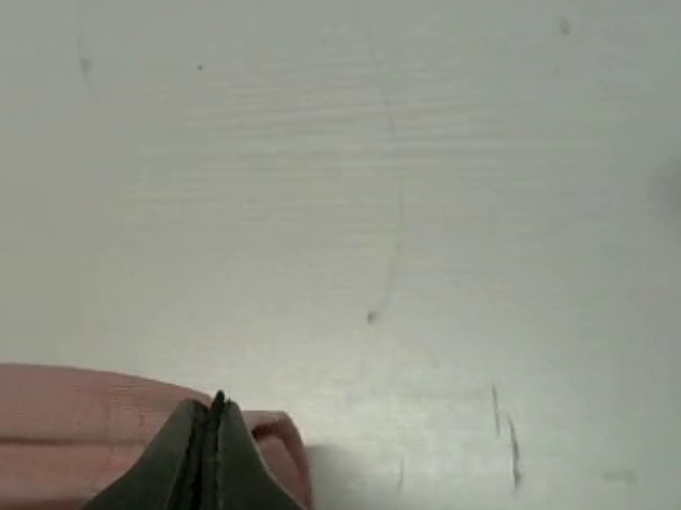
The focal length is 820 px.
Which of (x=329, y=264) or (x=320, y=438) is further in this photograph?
(x=329, y=264)

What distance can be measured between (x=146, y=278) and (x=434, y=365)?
0.370 ft

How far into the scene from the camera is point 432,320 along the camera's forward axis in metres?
0.290

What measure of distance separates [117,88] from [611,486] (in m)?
0.240

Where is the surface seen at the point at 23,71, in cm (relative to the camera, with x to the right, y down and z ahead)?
(-13.6, -7.9, 34.4)

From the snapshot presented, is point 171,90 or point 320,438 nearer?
point 320,438

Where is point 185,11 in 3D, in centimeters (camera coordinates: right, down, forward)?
(-6.5, -10.1, 34.4)

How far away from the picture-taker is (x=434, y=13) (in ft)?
1.081

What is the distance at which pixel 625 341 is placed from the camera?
28.0cm

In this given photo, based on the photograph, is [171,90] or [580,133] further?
[171,90]

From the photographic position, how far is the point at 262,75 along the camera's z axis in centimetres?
33.0

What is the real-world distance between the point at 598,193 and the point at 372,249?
0.080 metres

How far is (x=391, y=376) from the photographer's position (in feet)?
0.934

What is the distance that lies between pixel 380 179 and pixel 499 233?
0.155 ft

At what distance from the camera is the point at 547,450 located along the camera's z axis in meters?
0.271

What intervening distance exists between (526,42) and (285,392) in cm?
15.9

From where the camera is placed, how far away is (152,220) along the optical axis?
31.4cm

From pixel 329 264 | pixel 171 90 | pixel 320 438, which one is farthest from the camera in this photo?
pixel 171 90

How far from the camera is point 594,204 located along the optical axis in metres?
0.297

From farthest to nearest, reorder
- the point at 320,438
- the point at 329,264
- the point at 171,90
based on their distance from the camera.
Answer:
the point at 171,90, the point at 329,264, the point at 320,438

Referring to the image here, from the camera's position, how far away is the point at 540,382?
279 millimetres

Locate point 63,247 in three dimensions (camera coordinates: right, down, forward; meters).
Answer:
(-0.110, -0.003, 0.315)

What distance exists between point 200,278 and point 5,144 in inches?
4.28
